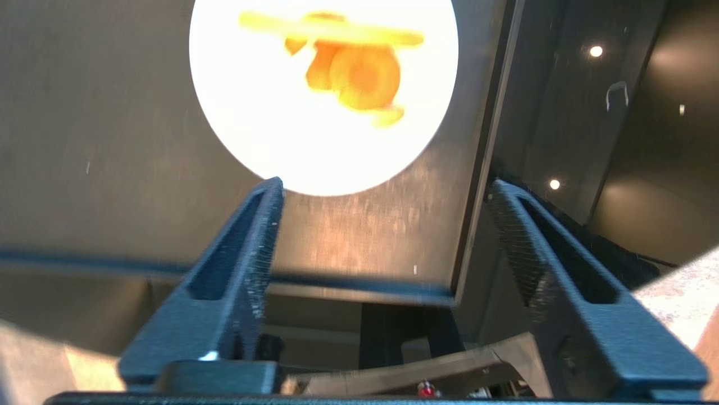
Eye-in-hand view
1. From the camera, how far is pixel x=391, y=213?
23.0 centimeters
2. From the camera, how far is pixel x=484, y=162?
20.7 centimeters
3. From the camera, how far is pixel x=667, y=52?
20.1 centimeters
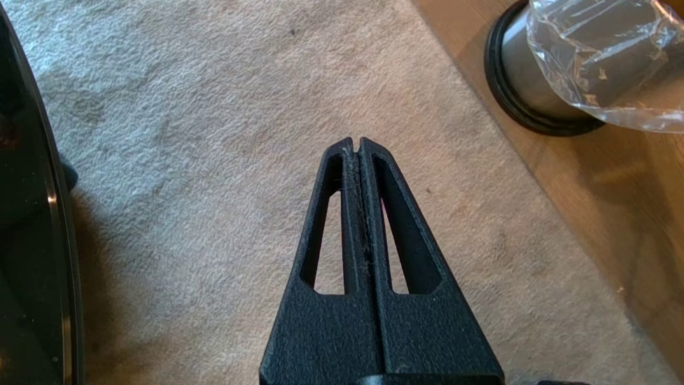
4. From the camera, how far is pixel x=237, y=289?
66.0 centimeters
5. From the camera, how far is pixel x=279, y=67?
69.8 centimeters
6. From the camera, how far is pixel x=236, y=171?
67.6 centimeters
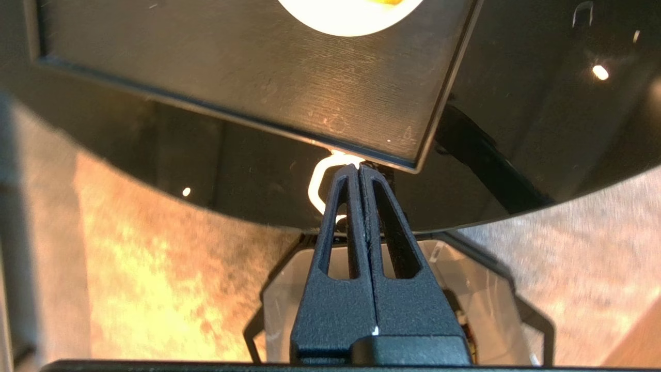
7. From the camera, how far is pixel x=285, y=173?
31.1 centimeters
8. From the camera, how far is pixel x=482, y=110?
26.1 centimeters
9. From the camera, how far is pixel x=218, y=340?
105.4 centimeters
